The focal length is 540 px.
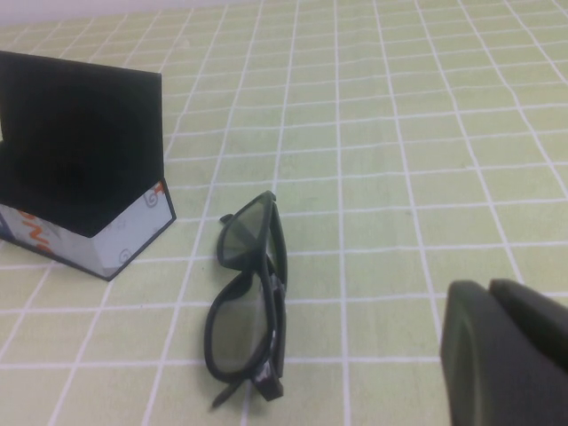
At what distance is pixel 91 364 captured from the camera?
29.2 cm

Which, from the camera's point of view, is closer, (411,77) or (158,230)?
(158,230)

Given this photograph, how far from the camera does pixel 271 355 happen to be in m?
0.262

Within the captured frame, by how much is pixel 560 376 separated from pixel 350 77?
464 millimetres

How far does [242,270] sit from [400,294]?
9.4 centimetres

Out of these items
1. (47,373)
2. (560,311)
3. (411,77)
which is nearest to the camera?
(560,311)

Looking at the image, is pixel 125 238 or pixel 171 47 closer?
pixel 125 238

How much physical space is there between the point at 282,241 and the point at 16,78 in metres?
0.228

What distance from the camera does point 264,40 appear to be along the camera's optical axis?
0.609 m

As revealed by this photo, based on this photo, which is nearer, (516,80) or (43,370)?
(43,370)

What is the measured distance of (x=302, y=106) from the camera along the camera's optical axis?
475mm

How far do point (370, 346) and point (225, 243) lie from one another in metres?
0.119

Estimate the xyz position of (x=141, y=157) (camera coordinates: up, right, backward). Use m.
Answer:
(0.044, -0.092, -0.354)

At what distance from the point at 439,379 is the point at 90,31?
647 mm

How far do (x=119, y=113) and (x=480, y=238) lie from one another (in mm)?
239

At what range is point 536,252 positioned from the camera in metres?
0.312

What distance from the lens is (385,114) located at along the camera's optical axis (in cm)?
44.6

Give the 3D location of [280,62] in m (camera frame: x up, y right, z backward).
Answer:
(0.167, -0.001, -0.555)

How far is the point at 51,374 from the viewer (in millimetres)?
290

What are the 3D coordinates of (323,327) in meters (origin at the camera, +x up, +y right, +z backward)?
(-0.056, 0.022, -0.290)

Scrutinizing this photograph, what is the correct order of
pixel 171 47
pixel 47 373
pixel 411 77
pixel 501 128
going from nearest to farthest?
pixel 47 373 < pixel 501 128 < pixel 411 77 < pixel 171 47

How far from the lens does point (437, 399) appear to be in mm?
250

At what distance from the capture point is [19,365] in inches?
11.71
